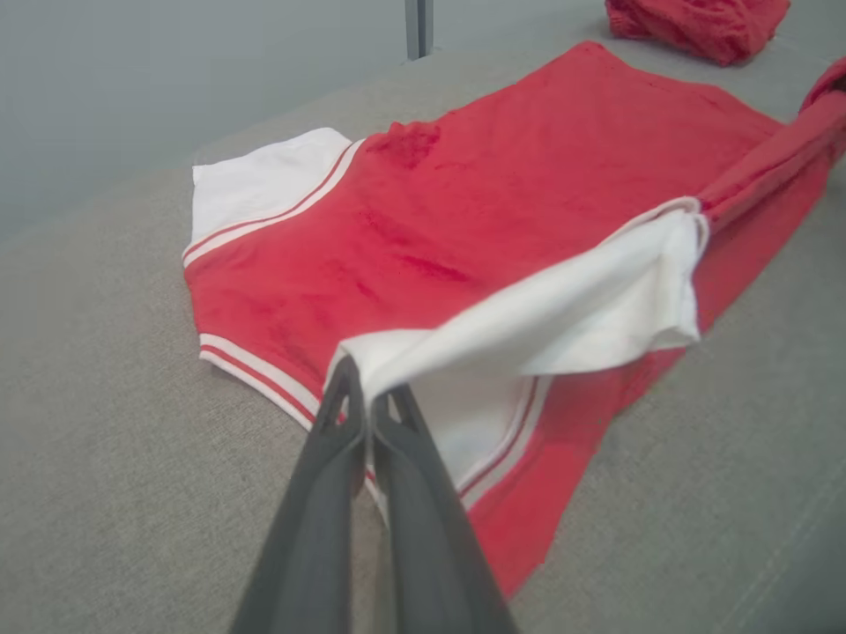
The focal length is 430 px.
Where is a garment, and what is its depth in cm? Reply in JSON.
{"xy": [467, 249], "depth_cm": 24.9}
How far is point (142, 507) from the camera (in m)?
0.178
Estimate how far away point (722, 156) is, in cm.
28.4
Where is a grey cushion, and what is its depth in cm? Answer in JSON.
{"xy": [52, 465], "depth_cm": 19.2}
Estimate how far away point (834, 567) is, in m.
0.163
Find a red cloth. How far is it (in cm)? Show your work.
Position in the image: (722, 29)
Endpoints: (612, 33), (774, 33)
Span in pixels = 774 - 612 = 162 px
Actual span ≈ 14.4 cm
Distance from the camera = focal length × actual span / span in pixels = 430 × 14.4 / 162 = 38.2 cm
